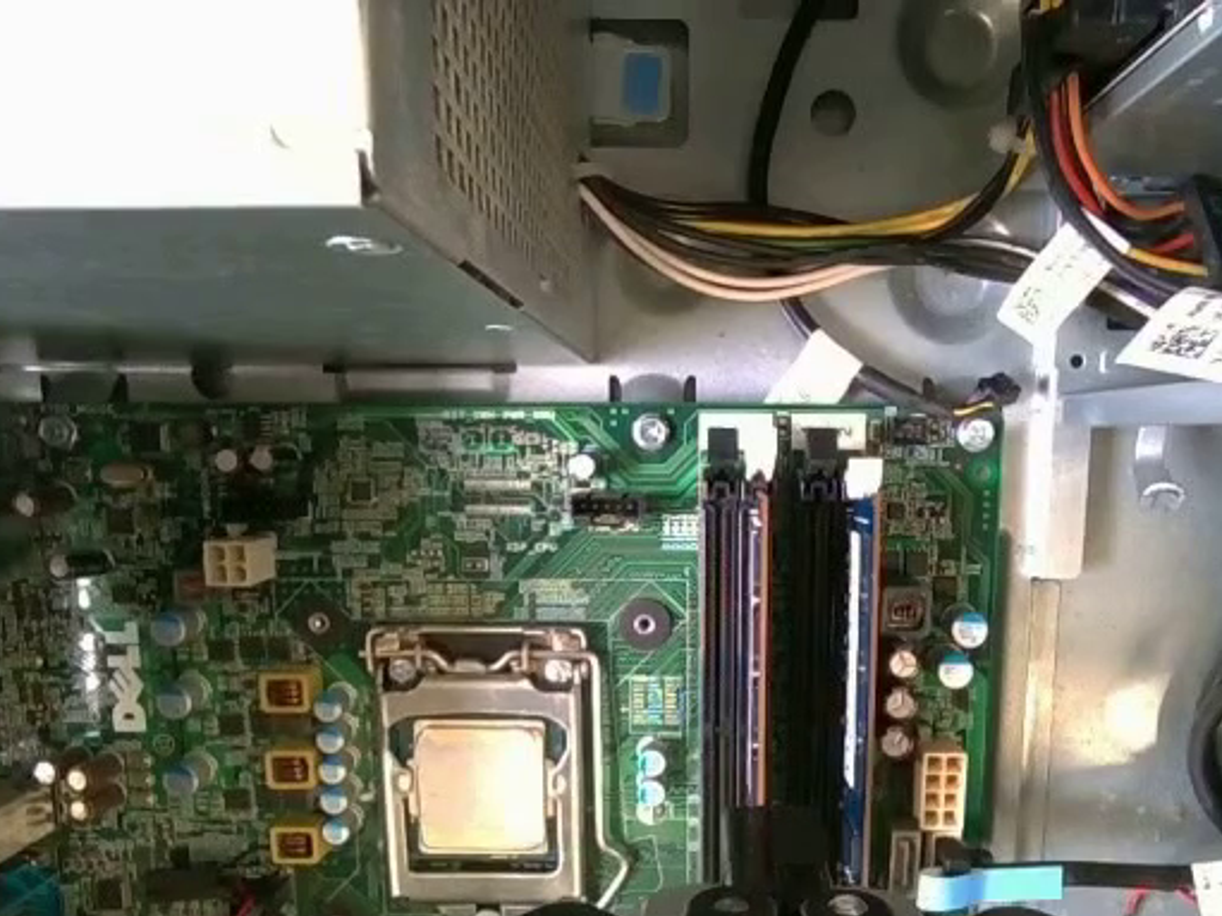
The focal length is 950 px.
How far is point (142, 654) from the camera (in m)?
0.22
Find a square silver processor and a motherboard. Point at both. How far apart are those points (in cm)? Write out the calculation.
Square silver processor: pixel (481, 771), depth ≈ 21.7 cm
Motherboard: pixel (412, 675), depth ≈ 21.7 cm
Offset in the image plane ≈ 2.7 cm
Depth offset = 21.7 − 21.7 = 0.0 cm
Straight-line distance = √(offset in the image plane² + depth offset²) = √(2.7² + 0.0²) = 2.7 cm
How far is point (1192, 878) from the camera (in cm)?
22.0
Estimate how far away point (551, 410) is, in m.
0.21
